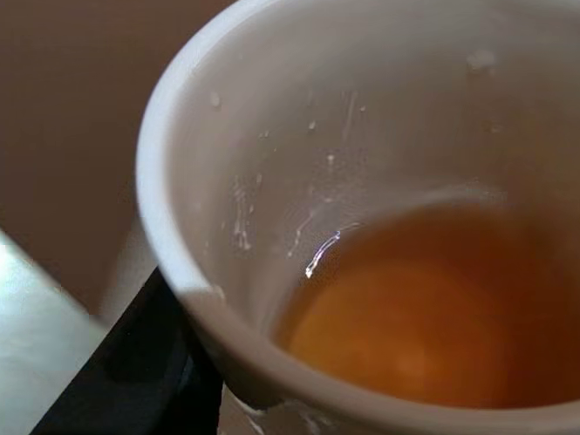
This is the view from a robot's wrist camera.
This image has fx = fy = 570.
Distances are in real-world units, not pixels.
Find the distance between the point at (105, 377) and the point at (283, 187).
0.057 m.
Is the point at (265, 257) nearer than 0.2 m to the camera or not?
Yes.
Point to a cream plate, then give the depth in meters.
Not found.
Give a pixel on a plain white cup, and its distance along the optical axis in meters.
(459, 185), 0.133 m
